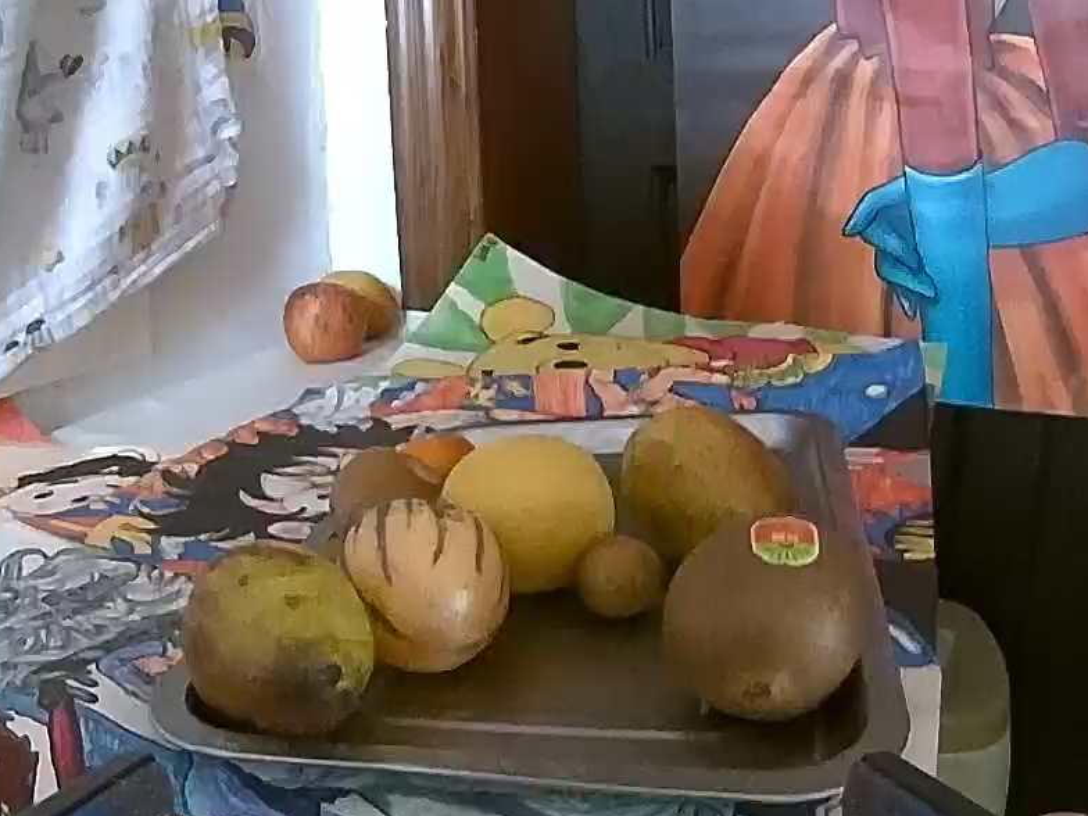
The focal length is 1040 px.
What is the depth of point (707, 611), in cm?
26.5
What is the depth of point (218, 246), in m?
0.730
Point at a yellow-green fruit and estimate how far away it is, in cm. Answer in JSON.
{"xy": [546, 503], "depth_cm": 33.9}
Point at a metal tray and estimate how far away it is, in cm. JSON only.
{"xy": [568, 704], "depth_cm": 29.1}
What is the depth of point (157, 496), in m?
0.479
